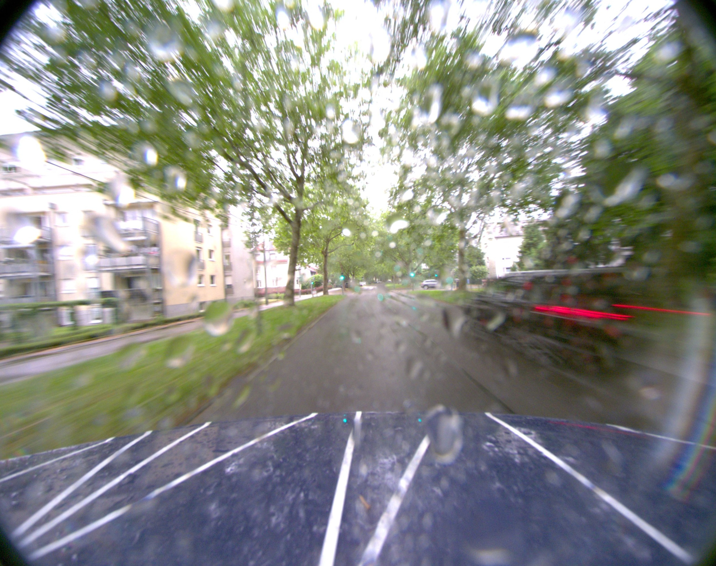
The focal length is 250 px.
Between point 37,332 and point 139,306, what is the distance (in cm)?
506

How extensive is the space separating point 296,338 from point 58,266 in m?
26.1

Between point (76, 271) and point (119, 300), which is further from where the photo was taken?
point (76, 271)

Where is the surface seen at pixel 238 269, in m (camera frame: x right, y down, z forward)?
(-14.39, -2.01, 29.97)

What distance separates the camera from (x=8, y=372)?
21.3 ft

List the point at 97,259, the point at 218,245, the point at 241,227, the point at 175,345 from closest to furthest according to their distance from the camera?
the point at 175,345, the point at 97,259, the point at 218,245, the point at 241,227

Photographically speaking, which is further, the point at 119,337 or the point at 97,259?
the point at 97,259

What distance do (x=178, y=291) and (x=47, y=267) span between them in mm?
9590

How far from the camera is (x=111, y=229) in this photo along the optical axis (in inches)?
745

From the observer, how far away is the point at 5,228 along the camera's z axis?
2065 cm

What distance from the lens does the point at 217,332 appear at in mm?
9456

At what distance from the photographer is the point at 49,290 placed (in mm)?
23025

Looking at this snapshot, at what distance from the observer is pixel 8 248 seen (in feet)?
63.7

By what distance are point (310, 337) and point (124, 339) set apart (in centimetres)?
913

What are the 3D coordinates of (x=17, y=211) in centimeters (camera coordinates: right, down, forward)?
(-2803, -610, 2059)

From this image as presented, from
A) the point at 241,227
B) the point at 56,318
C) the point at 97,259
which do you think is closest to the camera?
the point at 97,259

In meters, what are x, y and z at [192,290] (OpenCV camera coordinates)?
(-15.64, 0.41, 23.52)

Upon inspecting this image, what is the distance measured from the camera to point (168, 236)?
21.0 meters

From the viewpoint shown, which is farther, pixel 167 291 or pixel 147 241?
pixel 167 291

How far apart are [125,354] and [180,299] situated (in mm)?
17320

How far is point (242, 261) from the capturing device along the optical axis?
31.1 metres

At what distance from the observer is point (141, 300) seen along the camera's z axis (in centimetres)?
1896

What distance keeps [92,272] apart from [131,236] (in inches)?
210
